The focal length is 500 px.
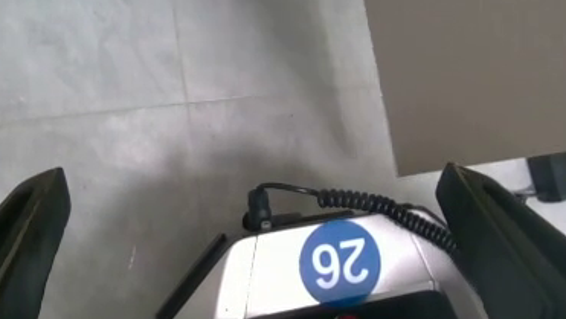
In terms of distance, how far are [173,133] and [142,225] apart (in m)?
0.144

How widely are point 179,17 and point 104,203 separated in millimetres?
294

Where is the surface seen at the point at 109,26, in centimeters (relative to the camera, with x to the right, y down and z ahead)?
(-24.9, -18.9, 70.1)

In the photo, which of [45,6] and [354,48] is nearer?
[45,6]

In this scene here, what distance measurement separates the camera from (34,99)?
2.203 ft

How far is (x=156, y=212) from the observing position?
0.720 meters

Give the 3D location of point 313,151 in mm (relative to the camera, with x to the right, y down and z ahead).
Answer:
(46, -11, 818)

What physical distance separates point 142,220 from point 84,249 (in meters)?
0.093

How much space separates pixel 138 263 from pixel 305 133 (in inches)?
13.12

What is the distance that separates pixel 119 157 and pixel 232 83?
20.6 cm

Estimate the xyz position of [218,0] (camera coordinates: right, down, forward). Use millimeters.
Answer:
(-98, -234, 754)

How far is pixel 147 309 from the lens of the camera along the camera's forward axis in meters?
0.702

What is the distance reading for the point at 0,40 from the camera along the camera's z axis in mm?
656

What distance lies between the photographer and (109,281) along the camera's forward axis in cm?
68.9

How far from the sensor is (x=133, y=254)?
27.72 inches

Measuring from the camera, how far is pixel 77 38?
68.7 centimetres

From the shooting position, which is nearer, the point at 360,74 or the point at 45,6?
the point at 45,6

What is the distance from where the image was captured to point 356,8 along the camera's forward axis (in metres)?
0.829

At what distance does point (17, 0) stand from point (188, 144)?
0.308 meters

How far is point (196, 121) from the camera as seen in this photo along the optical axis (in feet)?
2.457
